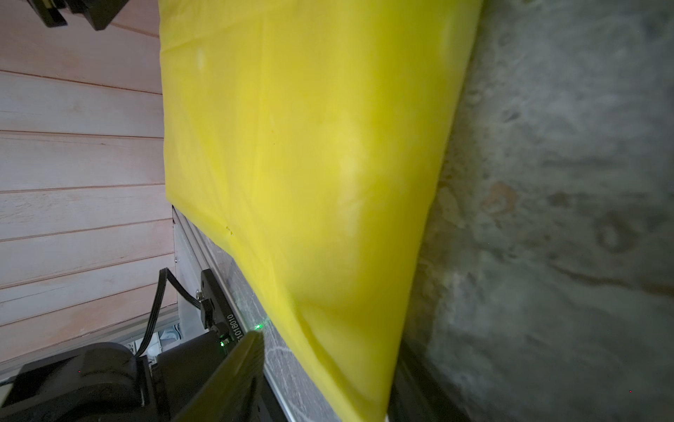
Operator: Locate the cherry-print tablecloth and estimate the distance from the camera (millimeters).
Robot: This image doesn't seem to have a cherry-print tablecloth in it.
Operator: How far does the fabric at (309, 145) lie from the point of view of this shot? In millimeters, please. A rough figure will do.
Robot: 74 mm
